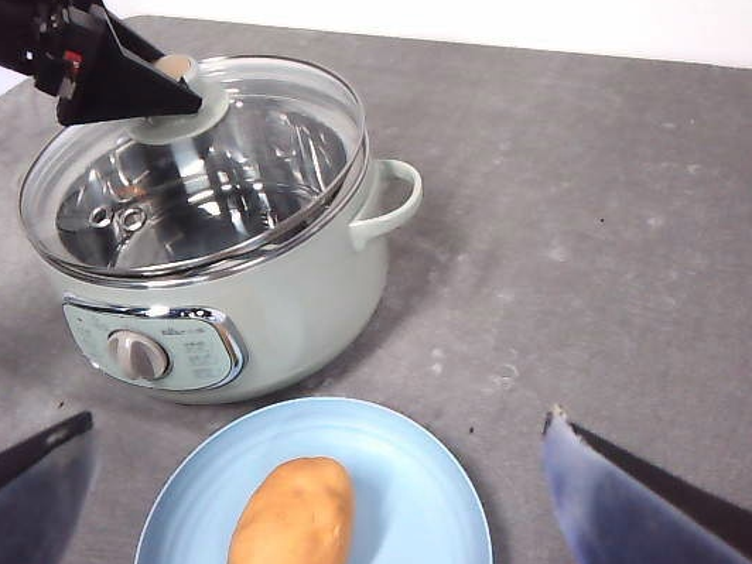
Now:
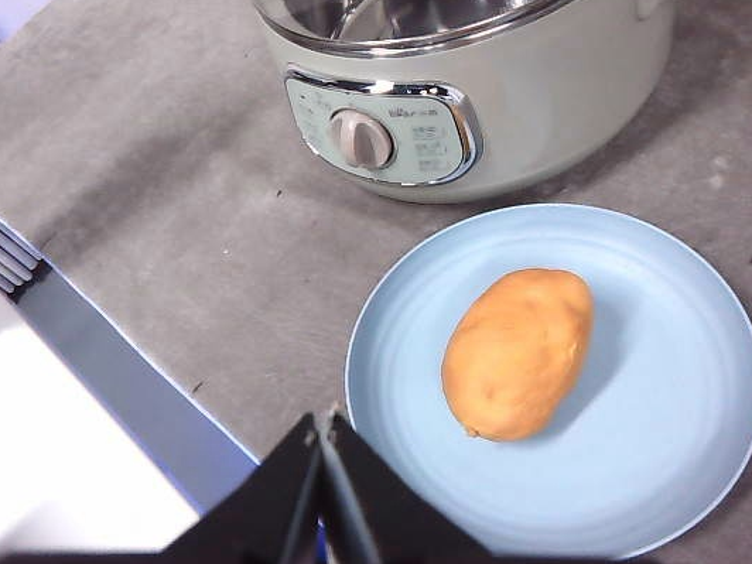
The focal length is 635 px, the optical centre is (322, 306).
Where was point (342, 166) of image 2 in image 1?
[122, 378]
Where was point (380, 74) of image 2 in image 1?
[151, 301]
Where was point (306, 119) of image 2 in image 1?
[84, 338]
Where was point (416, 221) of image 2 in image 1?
[200, 420]
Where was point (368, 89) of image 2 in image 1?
[141, 313]
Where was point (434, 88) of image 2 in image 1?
[200, 311]
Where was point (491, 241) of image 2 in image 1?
[266, 434]
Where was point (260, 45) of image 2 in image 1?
[42, 264]
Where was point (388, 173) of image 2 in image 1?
[166, 382]
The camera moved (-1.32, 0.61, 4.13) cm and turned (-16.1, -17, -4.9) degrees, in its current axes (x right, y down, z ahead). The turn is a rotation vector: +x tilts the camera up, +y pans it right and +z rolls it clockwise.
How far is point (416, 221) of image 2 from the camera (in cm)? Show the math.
Match in image 1: (200, 420)
Lens distortion: small
Corrected for the turn = (200, 420) rotated by (16.1, 17, 4.9) degrees = (390, 236)
Shift in x = 390 - 416 = -26 px
Pixels from centre = 390 - 322 = 68 px
Depth = (focal length · move right - pixels from centre · move ahead) / shift = (635 · (-1.32) - 68 · 4.13) / (-26) = (-838.2 - 280.84) / (-26) = -1119.04 / (-26) = 43.0 cm
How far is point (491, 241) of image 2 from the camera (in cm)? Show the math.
Match in image 1: (266, 434)
Lens distortion: small
Corrected for the turn = (266, 434) rotated by (16.1, 17, 4.9) degrees = (454, 256)
Shift in x = 454 - 491 = -37 px
Pixels from centre = 454 - 322 = 132 px
Depth = (focal length · move right - pixels from centre · move ahead) / shift = (635 · (-1.32) - 132 · 4.13) / (-37) = (-838.2 - 545.16) / (-37) = -1383.36 / (-37) = 37.4 cm
